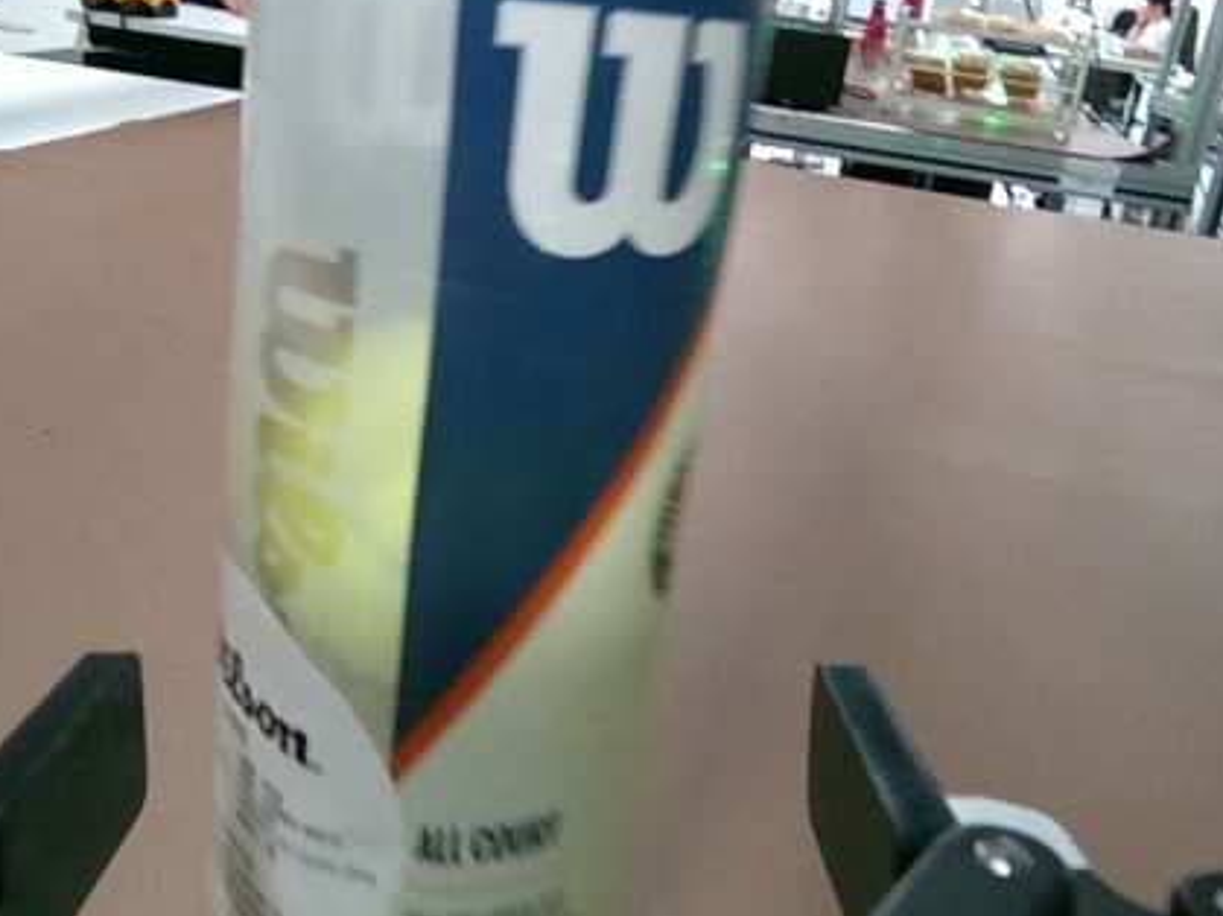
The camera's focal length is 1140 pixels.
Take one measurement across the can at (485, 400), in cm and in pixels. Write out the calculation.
Physical span ≈ 6.7 cm
Endpoints: (231, 388), (695, 410)
Span in pixels = √((695 − 231)² + (410 − 388)²) = 465 px
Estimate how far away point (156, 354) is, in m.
0.52
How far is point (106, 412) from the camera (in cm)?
45.7
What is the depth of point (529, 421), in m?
0.15
